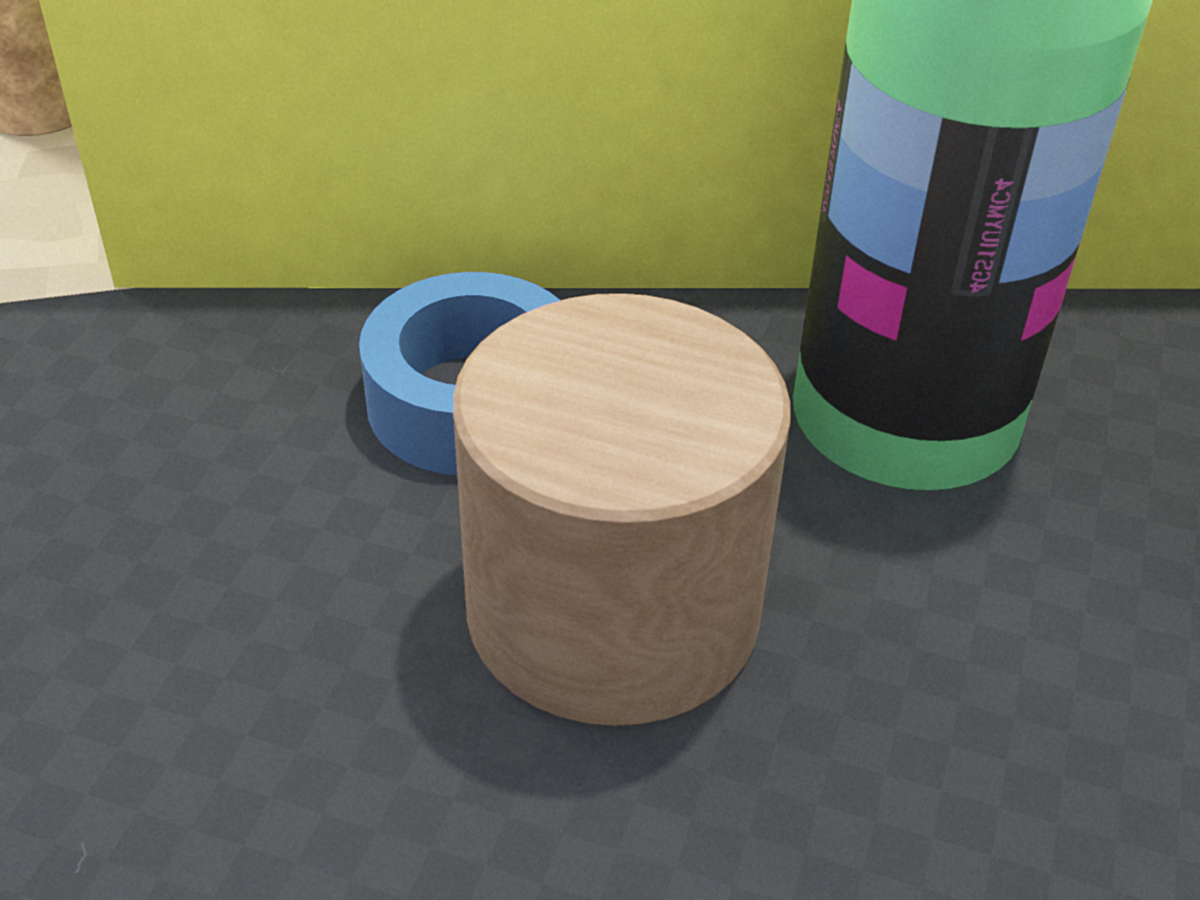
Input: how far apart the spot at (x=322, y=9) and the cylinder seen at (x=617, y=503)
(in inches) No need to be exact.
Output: 6 inches
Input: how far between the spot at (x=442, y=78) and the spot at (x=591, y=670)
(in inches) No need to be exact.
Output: 6 inches
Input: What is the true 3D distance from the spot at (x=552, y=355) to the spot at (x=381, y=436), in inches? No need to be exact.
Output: 3 inches
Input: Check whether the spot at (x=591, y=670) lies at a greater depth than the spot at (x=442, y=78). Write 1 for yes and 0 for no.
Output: 0
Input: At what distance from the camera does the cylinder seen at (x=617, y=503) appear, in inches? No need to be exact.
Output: 10 inches
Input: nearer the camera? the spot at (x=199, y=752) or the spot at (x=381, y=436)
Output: the spot at (x=199, y=752)
